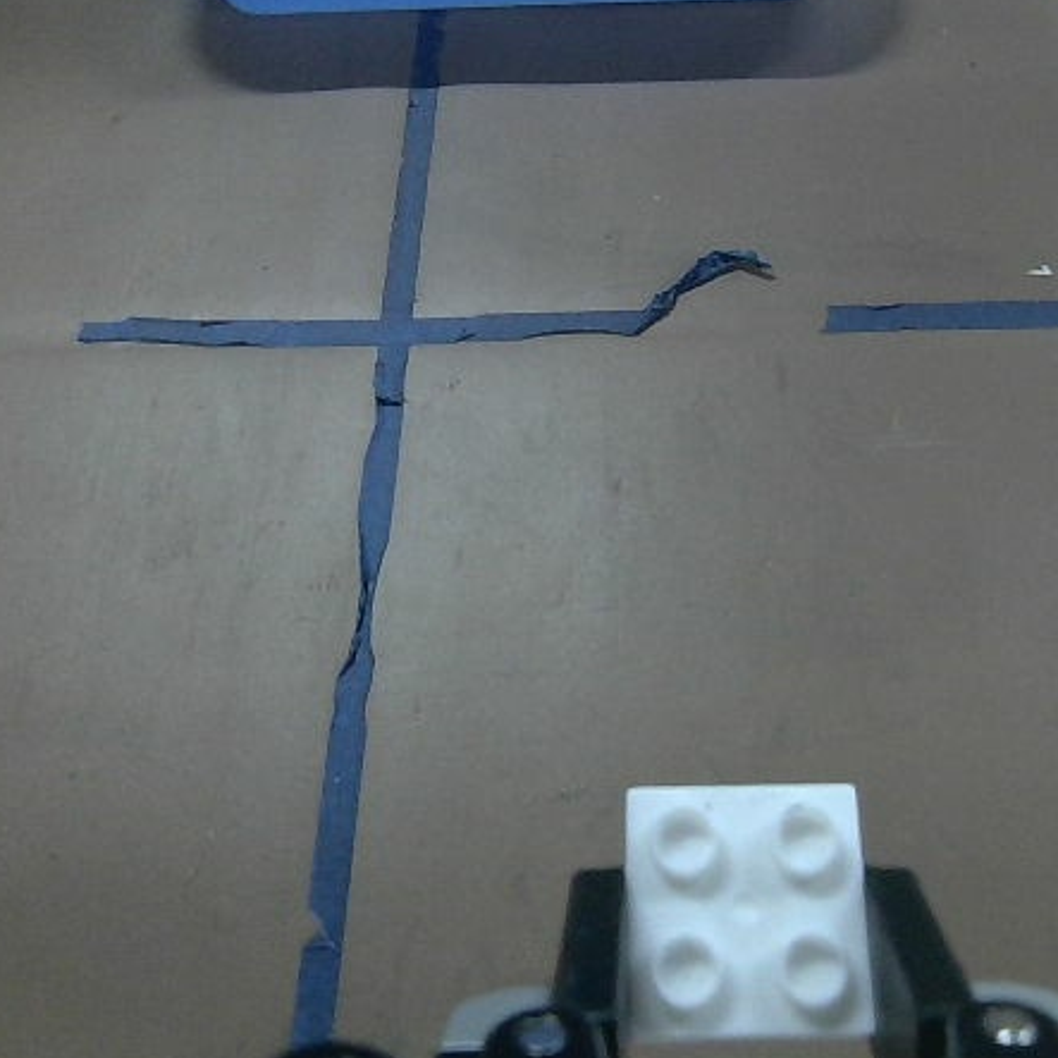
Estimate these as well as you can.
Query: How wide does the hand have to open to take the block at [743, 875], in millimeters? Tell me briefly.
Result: The block at [743, 875] is roughly 31mm across.
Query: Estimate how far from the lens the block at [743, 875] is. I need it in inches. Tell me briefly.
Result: The block at [743, 875] is at a depth of 5.8in.
